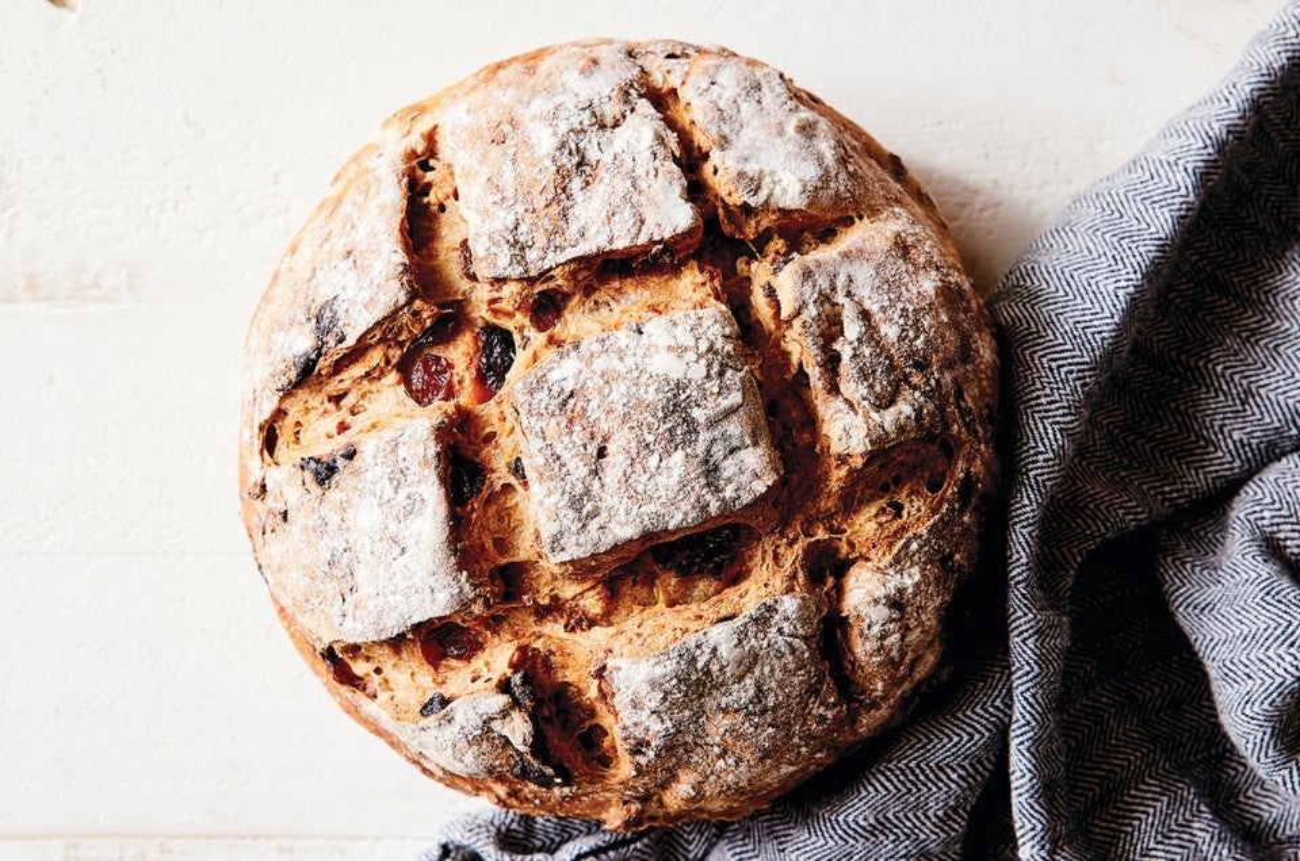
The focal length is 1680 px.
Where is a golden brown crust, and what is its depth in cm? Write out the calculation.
Location: (619, 432)
Edges: (581, 811), (662, 42)
Apparent size = √((662 − 581)² + (811 − 42)²) = 773 px
True size ≈ 20.5 cm
Distance from the camera = focal length × true size / apparent size = 1680 × 20.5 / 773 = 44.6 cm
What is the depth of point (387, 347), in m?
0.448
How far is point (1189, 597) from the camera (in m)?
0.496
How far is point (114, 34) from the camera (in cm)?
54.7
